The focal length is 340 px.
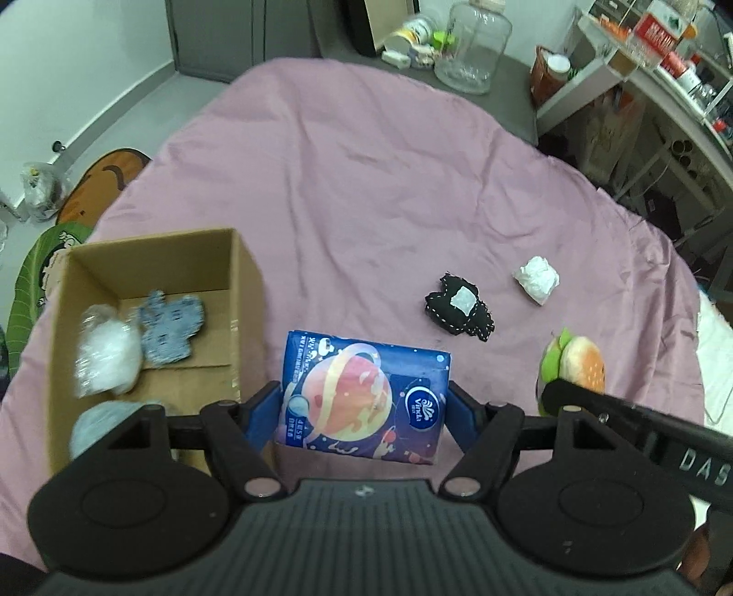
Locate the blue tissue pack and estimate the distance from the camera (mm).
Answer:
[362, 397], 131 mm

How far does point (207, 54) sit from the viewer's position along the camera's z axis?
1.005m

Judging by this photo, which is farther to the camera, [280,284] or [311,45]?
[311,45]

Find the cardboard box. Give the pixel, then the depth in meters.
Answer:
(248, 293), 0.230 meters

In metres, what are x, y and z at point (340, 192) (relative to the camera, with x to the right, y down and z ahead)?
(-0.025, -0.122, 0.352)

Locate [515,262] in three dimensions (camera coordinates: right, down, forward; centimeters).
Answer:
(17.0, -4.9, 35.5)

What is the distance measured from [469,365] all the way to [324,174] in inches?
9.84

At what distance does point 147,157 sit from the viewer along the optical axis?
89.9 centimetres

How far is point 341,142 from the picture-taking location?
37.7 cm

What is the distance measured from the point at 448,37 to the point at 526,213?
1.349 feet

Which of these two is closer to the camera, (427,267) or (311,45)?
(427,267)

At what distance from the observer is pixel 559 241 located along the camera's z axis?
0.375 meters

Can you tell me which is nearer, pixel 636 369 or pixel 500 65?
pixel 636 369

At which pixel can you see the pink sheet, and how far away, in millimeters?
(348, 160), 370 millimeters

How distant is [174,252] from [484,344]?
27.9 cm

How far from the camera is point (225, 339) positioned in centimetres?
27.2

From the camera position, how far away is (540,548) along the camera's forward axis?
0.040 meters

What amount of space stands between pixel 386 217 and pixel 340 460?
9.44 inches

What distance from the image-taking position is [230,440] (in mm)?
77

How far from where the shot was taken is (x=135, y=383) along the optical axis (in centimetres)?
24.8
